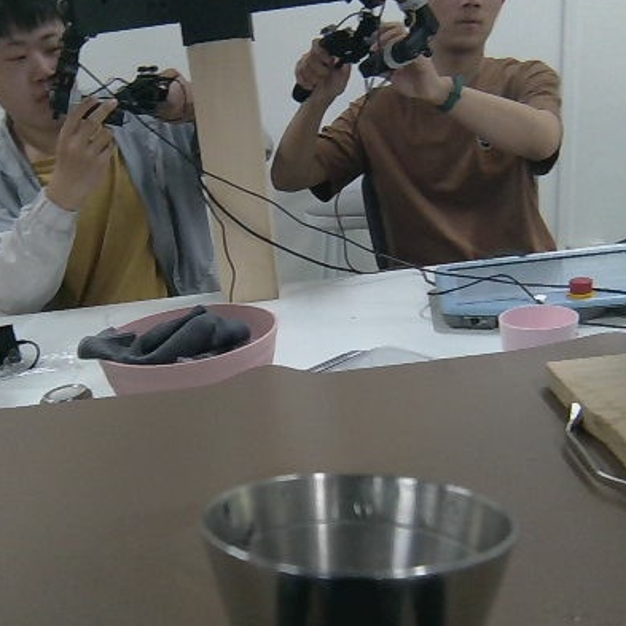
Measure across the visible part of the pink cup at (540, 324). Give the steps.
Real size ≈ 8.4 cm
Edge pixels: (501, 330), (578, 319)
Size in pixels = √((578 - 501)² + (330 - 319)²) = 78 px
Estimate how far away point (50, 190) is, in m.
1.11
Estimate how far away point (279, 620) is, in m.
0.14
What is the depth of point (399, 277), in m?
1.25
